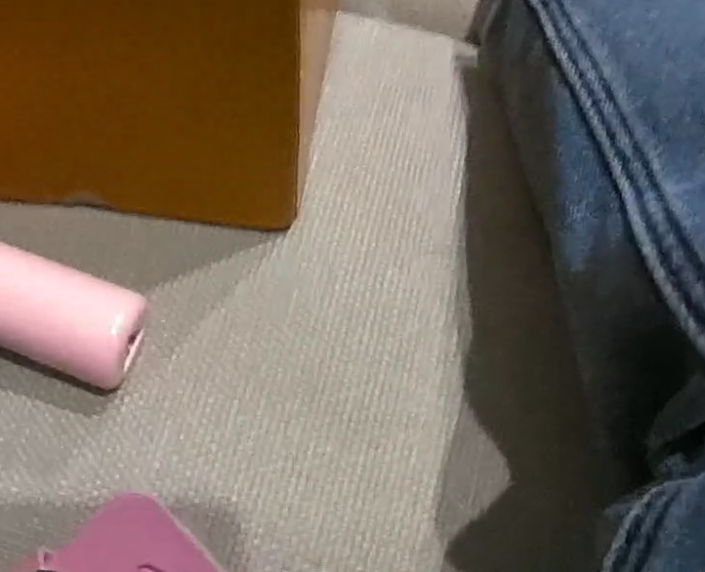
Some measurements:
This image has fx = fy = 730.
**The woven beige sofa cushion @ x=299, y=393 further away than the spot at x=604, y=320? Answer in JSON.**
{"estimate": true}

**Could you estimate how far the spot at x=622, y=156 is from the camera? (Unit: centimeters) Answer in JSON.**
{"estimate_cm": 17.0}

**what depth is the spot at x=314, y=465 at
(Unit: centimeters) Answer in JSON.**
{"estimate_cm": 18.1}

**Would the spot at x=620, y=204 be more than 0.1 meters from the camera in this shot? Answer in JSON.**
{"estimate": true}

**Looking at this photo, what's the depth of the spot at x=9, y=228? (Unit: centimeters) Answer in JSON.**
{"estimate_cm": 21.5}

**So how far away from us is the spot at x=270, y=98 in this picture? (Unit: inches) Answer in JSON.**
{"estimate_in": 7.0}

